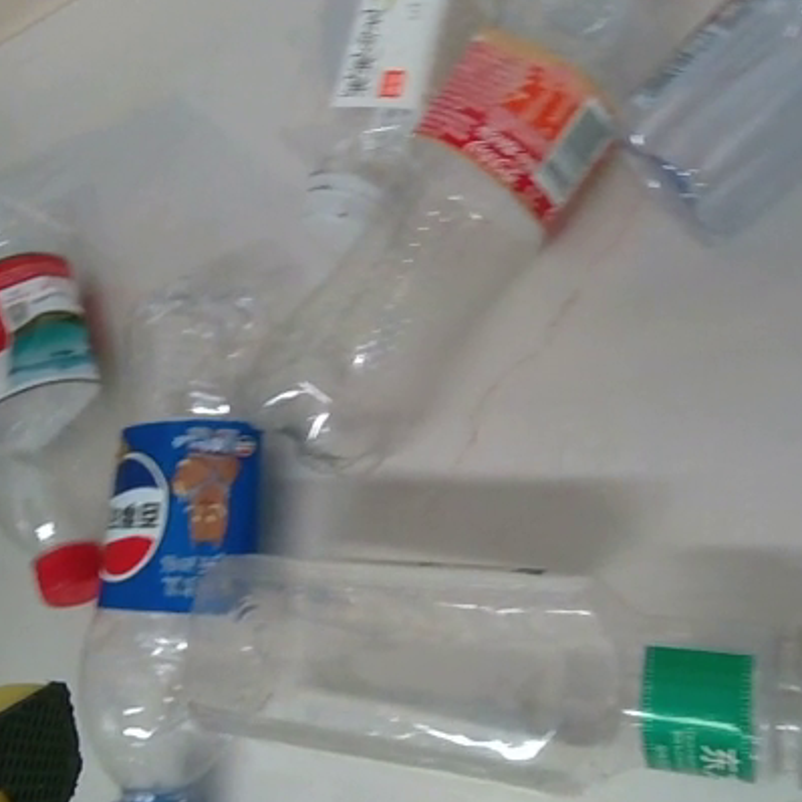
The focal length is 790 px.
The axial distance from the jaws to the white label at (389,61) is 27.0 cm.
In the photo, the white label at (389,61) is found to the left of the gripper.
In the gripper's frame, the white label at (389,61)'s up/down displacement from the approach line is 6.8 cm up.
